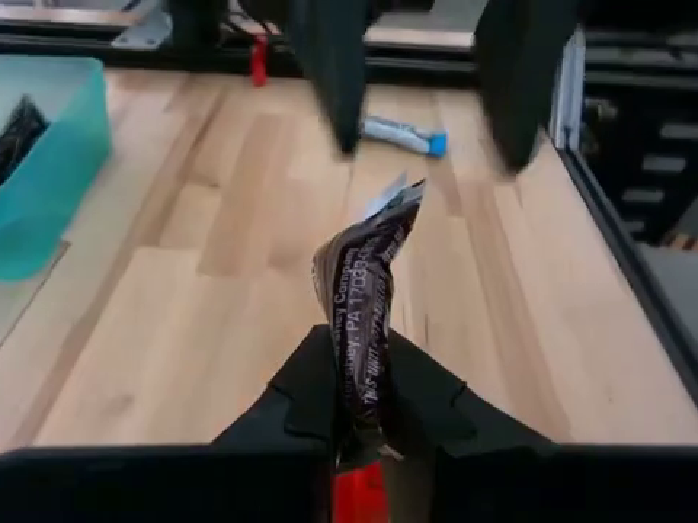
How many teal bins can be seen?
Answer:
There is one teal bin.
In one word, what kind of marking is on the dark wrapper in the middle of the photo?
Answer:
Text
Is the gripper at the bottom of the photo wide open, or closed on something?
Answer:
Closed on something
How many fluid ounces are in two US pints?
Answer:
32 fluid ounces
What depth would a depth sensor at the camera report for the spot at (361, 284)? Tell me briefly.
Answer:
87 millimetres, roughly.
